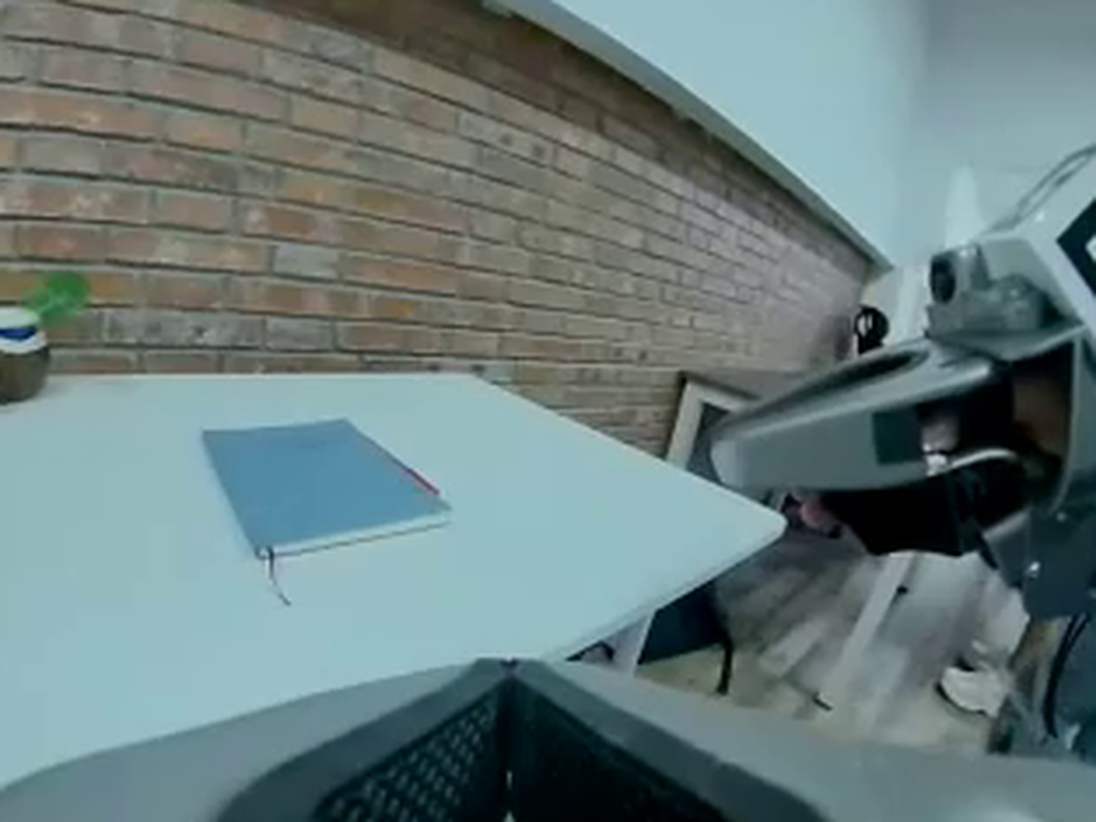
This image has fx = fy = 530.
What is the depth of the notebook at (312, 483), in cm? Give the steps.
Real size ≈ 15.3 cm
Endpoints: (227, 496), (410, 470)
Apparent size = √((410 − 227)² + (496 − 470)²) = 185 px
Depth = focal length × real size ÷ apparent size = 530 × 15.3 ÷ 185 = 43.8 cm
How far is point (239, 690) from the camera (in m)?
0.210
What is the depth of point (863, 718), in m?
1.198
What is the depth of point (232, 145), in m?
0.692
